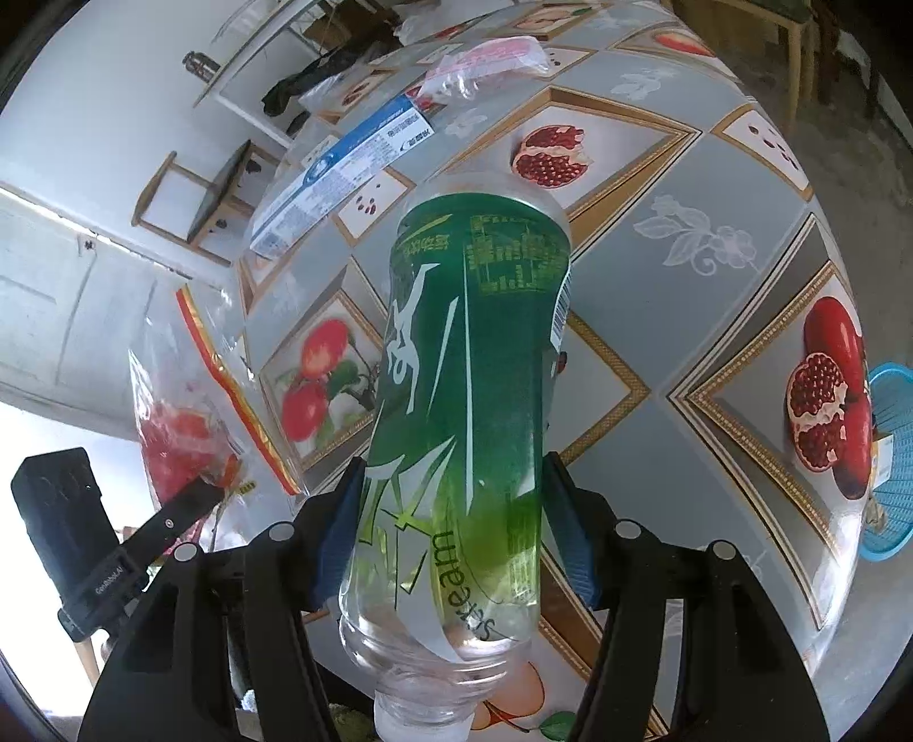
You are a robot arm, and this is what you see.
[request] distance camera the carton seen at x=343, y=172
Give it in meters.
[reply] 0.250m
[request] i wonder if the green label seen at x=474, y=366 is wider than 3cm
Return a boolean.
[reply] True
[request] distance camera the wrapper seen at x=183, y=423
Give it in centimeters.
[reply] 13.2cm
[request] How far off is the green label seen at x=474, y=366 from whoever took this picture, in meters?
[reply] 0.094m
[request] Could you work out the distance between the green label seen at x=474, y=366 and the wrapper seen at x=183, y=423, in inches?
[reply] 5.6in
